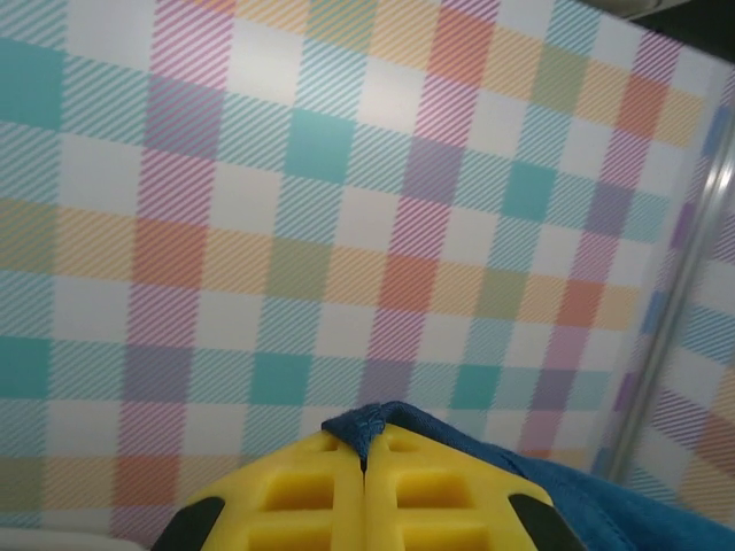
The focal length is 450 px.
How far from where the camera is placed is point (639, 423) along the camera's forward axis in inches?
35.92

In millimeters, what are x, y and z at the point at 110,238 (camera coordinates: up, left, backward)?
(49, 316, -567)

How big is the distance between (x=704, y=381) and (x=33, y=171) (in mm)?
1102

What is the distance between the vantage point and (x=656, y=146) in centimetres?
77.6

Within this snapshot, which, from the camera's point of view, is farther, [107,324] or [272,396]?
[272,396]

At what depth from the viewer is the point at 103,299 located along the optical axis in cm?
58.3

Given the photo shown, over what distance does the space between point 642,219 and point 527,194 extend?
25.8 cm

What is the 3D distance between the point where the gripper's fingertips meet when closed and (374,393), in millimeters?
669

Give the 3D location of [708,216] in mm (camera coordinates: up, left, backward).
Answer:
(111, -633, -814)

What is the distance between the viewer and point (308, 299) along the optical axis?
666mm

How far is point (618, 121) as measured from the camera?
739mm

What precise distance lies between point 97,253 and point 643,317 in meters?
0.951

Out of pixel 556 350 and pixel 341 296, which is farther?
pixel 556 350

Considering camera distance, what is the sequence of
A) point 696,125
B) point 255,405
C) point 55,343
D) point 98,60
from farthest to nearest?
point 696,125 > point 255,405 > point 55,343 > point 98,60

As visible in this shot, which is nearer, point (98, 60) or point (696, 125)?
point (98, 60)

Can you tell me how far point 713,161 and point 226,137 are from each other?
0.847 meters

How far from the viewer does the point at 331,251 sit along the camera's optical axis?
657mm

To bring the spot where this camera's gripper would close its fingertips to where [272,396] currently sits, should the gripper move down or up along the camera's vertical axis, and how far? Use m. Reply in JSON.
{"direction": "down", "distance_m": 0.148}

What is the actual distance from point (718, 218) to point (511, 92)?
0.479m

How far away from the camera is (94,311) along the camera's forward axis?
1.915 ft

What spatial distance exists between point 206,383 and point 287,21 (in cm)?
50.2

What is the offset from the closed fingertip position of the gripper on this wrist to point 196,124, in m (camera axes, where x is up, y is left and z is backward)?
(0.226, 0.206, -0.468)

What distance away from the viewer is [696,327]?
0.839m

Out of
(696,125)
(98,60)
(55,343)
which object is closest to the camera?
(98,60)

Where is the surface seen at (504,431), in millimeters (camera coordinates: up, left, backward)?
(-292, -272, -851)

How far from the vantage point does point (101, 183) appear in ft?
1.794

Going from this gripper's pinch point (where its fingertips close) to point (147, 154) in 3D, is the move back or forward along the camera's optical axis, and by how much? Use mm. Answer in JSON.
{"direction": "forward", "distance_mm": 460}
